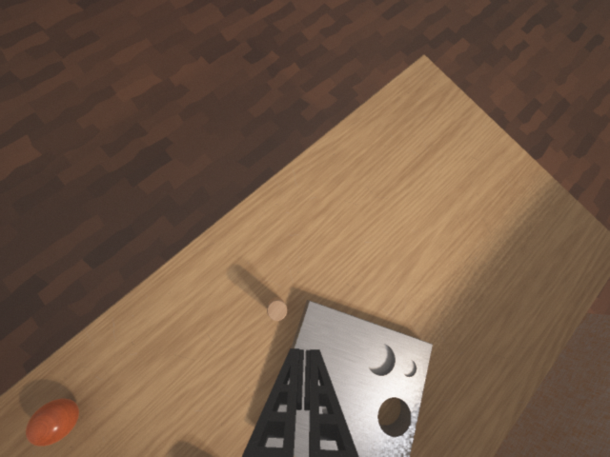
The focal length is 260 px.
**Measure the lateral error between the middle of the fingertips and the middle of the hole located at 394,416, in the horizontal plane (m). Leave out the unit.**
0.20

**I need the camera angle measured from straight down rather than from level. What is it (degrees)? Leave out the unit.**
14

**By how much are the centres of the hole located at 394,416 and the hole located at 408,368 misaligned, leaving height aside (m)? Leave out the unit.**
0.06

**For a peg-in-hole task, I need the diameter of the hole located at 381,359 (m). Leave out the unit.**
0.04

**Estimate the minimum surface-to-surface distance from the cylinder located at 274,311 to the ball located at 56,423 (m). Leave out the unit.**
0.24

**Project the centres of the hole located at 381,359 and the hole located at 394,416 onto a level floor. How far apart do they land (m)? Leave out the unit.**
0.07

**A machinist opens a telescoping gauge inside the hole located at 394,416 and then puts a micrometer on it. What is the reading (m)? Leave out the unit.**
0.05

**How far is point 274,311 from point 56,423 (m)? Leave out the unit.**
0.26

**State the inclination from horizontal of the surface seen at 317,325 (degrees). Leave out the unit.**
0

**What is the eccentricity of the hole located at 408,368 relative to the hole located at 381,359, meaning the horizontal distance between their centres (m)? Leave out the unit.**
0.04

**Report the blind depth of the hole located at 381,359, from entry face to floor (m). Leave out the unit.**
0.01

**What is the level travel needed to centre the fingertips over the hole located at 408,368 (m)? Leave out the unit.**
0.18

